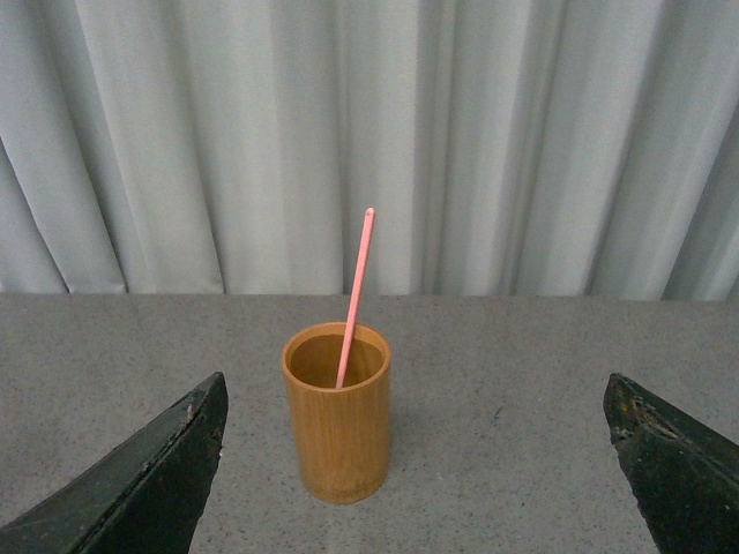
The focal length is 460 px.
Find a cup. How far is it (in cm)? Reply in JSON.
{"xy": [340, 424], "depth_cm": 32.9}
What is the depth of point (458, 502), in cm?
38.0
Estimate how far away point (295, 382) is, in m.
0.319
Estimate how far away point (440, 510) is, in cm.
37.4
